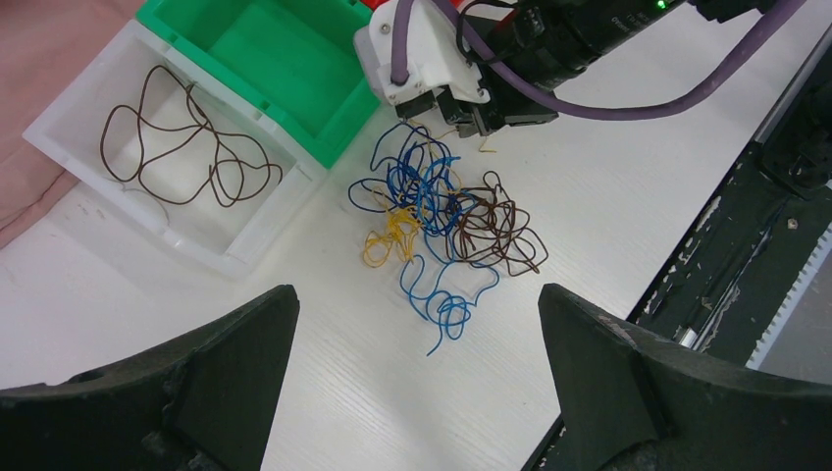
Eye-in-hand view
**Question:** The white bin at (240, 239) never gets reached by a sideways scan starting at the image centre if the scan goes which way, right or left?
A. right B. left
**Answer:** A

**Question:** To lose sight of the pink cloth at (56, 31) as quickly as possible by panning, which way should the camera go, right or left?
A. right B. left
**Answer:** A

